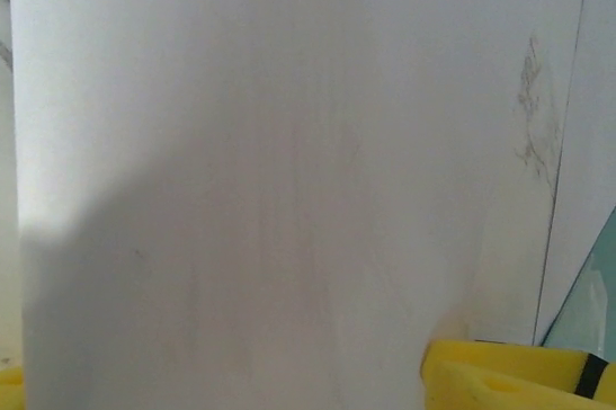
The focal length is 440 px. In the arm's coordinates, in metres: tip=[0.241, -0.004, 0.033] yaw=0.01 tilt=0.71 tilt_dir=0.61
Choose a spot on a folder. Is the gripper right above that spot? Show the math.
Folder: pixel (603, 303)
Where the gripper would land: (210, 351)
Gap right in the picture ~ 0.264 m
Gap up in the picture ~ -0.027 m, after correcting for the viewing angle (in raw pixels, the point is above the landing spot)
Picture right, in the arm's axes = (cos(yaw), sin(yaw)) = (cos(0.01), sin(0.01)) = (1.000, 0.010)
Picture up, in the arm's axes = (-sin(yaw), cos(yaw)) = (-0.010, 1.000)
Move = gap right * picture right + gap up * picture up = 0.264 * (1.000, 0.010) + (-0.027) * (-0.010, 1.000) = (0.264, -0.024) m
Target = tip + move = (0.241, -0.004) + (0.264, -0.024) = (0.505, -0.028) m
Distance to move = sqrt(0.264**2 + (-0.024)**2) = 0.265 m
Lined up (within 0.02 m)? 0.265 >= 0.02, so no
